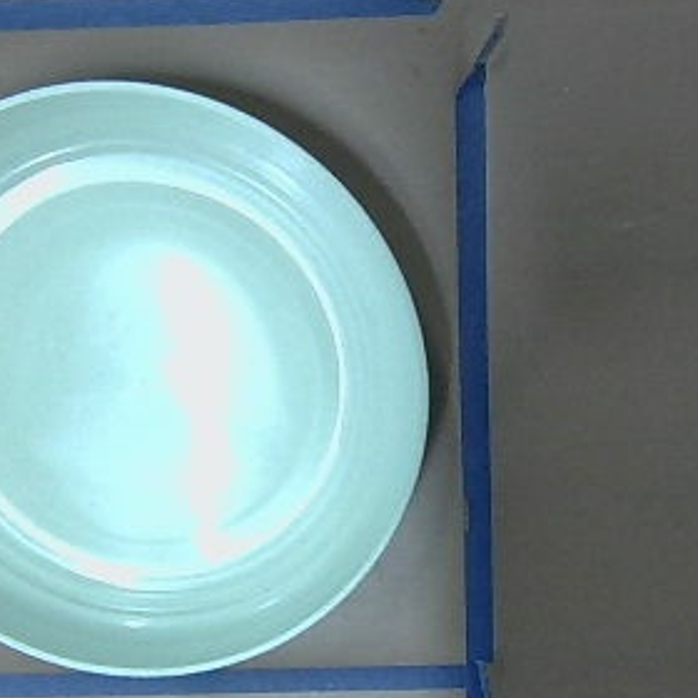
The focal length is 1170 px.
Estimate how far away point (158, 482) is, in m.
0.400
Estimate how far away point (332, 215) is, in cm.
36.7
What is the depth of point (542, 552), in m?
0.415
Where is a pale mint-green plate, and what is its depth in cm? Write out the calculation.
Location: (125, 382)
Endpoints: (125, 83), (125, 674)
Apparent size = 674 − 83 = 591 px
Actual size ≈ 19.8 cm
Depth = focal length × actual size / apparent size = 1170 × 19.8 / 591 = 39.2 cm
